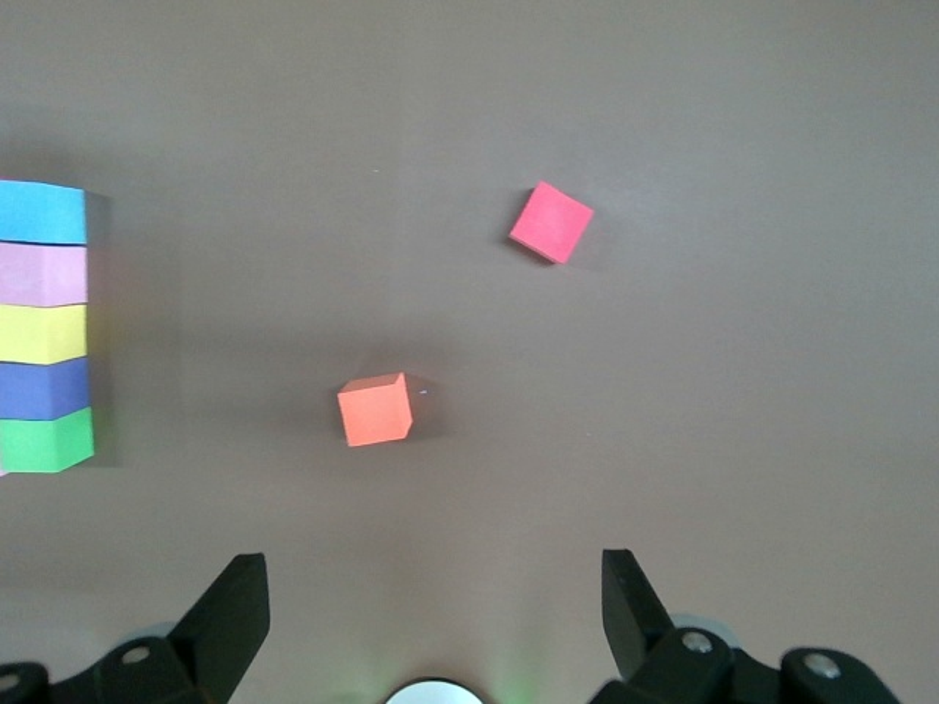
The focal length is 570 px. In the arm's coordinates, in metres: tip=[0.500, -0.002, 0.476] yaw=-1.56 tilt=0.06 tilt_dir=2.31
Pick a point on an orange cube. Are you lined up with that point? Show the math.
Orange cube: at (373, 404)
Spot straight below the gripper: (477, 341)
Offset right in the image ≈ -0.107 m
Offset up in the image ≈ -0.057 m
Image right, in the arm's axes = (cos(yaw), sin(yaw)) = (cos(-1.56), sin(-1.56)) = (0.011, -1.000)
Image up, in the arm's axes = (-sin(yaw), cos(yaw)) = (1.000, 0.011)
Move = offset right × image right + offset up × image up = -0.107 × (0.011, -1.000) + (-0.057) × (1.000, 0.011) = (-0.058, 0.106) m
New position = tip + move = (0.500, -0.002) + (-0.058, 0.106) = (0.442, 0.104) m
Length of the move = √((-0.058)² + 0.106²) = 0.121 m
Lined up (within 0.02 m)? 0.121 ≥ 0.02, so no
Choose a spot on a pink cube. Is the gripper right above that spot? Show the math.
Pink cube: at (549, 228)
Spot straight below the gripper: (477, 341)
Offset right in the image ≈ 0.074 m
Offset up in the image ≈ 0.120 m
Image right, in the arm's axes = (cos(yaw), sin(yaw)) = (cos(-1.56), sin(-1.56)) = (0.011, -1.000)
Image up, in the arm's axes = (-sin(yaw), cos(yaw)) = (1.000, 0.011)
Move = offset right × image right + offset up × image up = 0.074 × (0.011, -1.000) + 0.120 × (1.000, 0.011) = (0.121, -0.073) m
New position = tip + move = (0.500, -0.002) + (0.121, -0.073) = (0.621, -0.075) m
Length of the move = √(0.121² + (-0.073)²) = 0.141 m
Lined up (within 0.02 m)? 0.141 ≥ 0.02, so no
